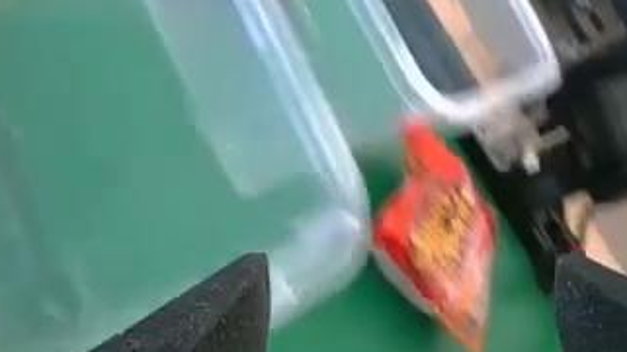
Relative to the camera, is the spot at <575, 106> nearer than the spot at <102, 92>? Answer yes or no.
No.
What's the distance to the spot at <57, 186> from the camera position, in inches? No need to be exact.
12 inches.
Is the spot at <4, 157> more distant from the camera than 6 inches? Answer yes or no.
Yes.
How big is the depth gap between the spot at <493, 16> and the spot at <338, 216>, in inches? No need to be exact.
7 inches.
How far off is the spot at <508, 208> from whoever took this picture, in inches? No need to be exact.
22 inches.
